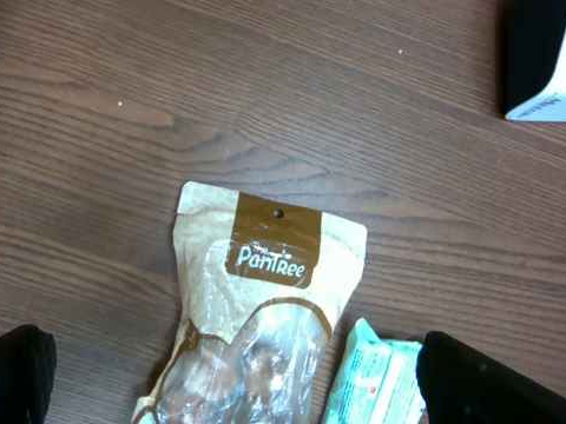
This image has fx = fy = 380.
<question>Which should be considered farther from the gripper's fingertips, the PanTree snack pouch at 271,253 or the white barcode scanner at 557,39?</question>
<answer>The white barcode scanner.</answer>
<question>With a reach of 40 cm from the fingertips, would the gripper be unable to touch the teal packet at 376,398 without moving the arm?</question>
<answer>No.</answer>
